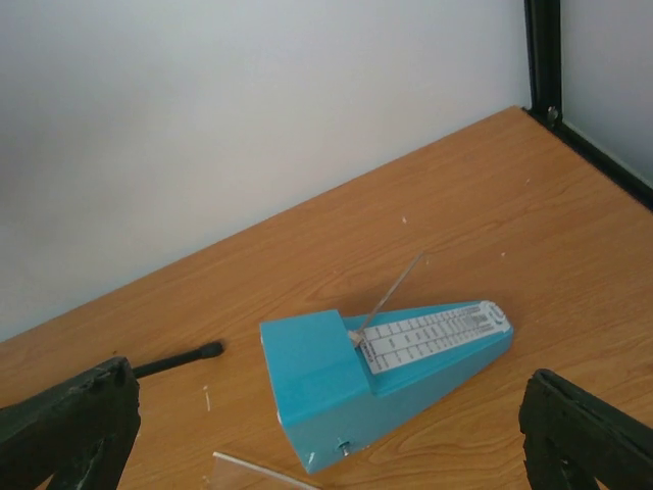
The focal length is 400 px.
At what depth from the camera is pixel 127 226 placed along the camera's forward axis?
1.989ft

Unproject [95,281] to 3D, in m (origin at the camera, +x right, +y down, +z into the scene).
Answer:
(-0.389, 0.064, 0.667)

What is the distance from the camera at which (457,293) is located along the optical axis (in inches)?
15.71

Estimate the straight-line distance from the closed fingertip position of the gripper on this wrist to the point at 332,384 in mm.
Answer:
192

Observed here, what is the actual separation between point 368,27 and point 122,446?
0.502 meters

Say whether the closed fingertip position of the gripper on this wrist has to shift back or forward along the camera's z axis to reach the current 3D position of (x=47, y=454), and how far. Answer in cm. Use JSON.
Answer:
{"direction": "back", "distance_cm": 2.8}

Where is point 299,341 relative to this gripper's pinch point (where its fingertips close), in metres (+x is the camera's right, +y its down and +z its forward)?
(-0.022, 0.042, 0.207)

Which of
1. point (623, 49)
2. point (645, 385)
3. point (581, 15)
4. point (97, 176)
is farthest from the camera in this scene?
point (97, 176)

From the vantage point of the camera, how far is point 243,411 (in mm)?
411

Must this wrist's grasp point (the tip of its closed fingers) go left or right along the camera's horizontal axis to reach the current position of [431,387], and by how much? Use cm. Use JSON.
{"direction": "right", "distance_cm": 8.1}

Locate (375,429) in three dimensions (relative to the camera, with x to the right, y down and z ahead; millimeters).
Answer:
(39, 147, 315)

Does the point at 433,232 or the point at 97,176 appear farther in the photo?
the point at 97,176

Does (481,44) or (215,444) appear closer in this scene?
(215,444)

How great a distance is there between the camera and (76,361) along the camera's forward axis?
23.16 inches

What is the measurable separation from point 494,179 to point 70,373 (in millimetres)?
637

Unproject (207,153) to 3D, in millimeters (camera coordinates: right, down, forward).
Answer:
(-164, -124, 550)

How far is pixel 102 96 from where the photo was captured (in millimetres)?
482

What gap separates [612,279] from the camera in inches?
13.54

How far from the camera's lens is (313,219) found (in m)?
0.576

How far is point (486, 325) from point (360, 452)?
0.494 ft

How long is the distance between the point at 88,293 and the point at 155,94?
388 millimetres

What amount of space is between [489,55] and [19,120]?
1.963 feet

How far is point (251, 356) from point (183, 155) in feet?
0.945

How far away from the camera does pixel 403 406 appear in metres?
0.311

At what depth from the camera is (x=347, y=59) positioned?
496 millimetres

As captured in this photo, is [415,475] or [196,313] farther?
[196,313]

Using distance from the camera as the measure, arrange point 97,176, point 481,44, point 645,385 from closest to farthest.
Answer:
point 645,385, point 481,44, point 97,176
